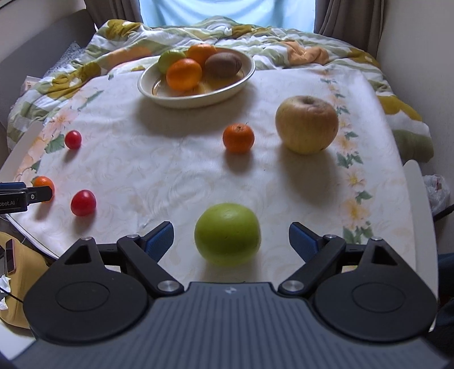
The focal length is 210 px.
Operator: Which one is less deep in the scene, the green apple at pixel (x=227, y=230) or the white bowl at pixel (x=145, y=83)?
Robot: green apple
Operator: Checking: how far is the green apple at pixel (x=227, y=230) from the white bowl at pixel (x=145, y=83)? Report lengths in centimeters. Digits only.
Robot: 28.9
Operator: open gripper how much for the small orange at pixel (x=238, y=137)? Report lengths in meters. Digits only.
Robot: 0.034
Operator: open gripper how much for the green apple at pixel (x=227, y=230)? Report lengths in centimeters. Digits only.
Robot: 4.9
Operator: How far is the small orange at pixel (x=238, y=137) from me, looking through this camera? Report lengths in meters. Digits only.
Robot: 0.223
